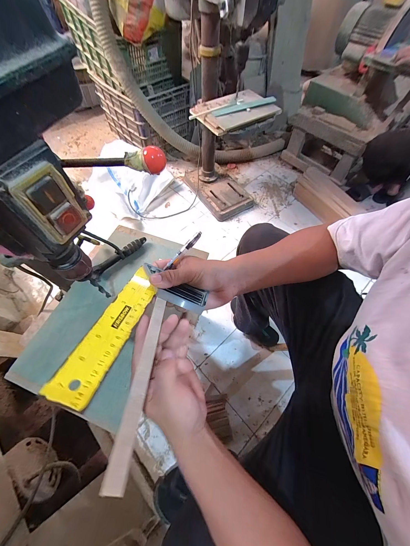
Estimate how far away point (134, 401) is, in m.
0.214
